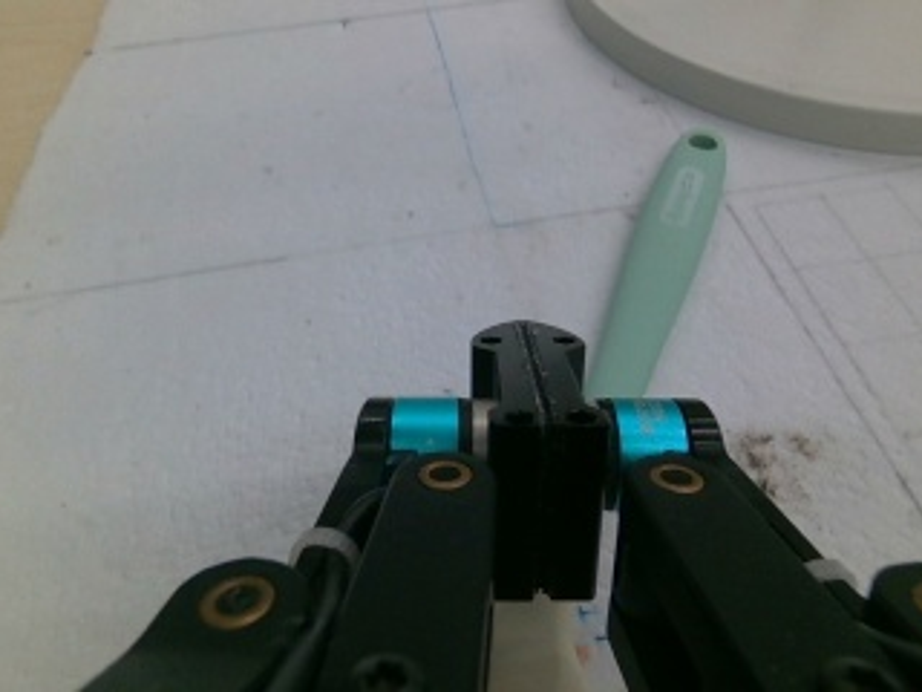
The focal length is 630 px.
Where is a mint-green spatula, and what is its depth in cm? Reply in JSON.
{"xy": [664, 243], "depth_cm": 15.5}
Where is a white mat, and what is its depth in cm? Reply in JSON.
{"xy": [208, 188], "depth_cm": 18.3}
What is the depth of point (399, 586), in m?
0.055
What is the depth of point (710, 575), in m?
0.056
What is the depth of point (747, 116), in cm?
18.9
